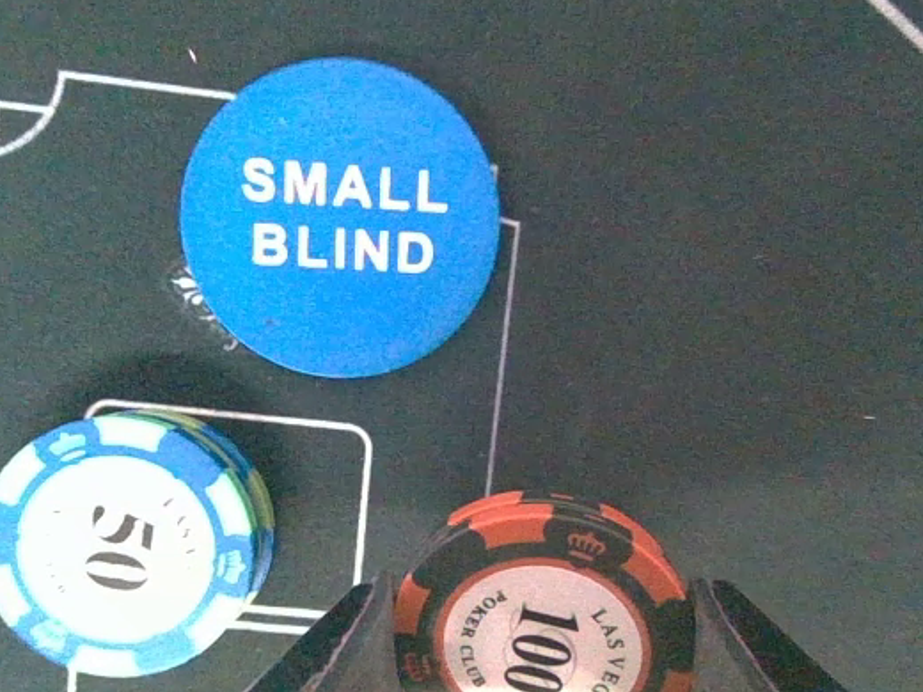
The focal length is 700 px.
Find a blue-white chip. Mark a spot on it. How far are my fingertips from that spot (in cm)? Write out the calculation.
Where the fingertips would meet: at (541, 616), depth ≈ 9.6 cm
Blue-white chip: at (116, 542), depth ≈ 10.2 cm
Ahead = object depth − fingertip depth = 10.2 − 9.6 = 0.6 cm
Right of the fingertips ≈ -6.3 cm
Down from the fingertips ≈ -0.9 cm
Straight-line distance = √(ahead² + right² + down²) = √(0.6² + (-6.3)² + (-0.9)²) = 6.4 cm
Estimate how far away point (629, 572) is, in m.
0.086
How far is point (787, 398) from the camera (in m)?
0.118
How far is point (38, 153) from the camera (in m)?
0.105
